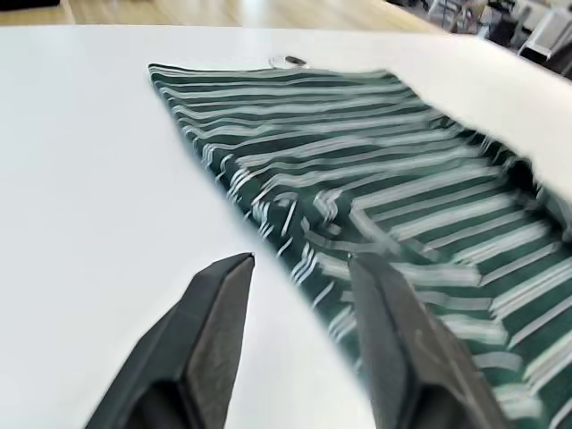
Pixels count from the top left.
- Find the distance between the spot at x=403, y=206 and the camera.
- 22.9 centimeters
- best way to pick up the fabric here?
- Pinch a raised fold or edge, then lift slowly.
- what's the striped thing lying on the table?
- It's a piece of striped fabric, possibly a garment or a cloth.
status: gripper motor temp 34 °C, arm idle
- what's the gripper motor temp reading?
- 34 °C
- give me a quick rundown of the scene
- A green and white striped cloth is lying on a white tabletop, with some wrinkles in it. Two dark gripper fingers are in the foreground. There's a light wood surface behind the table and some blurry clutter at the top right.
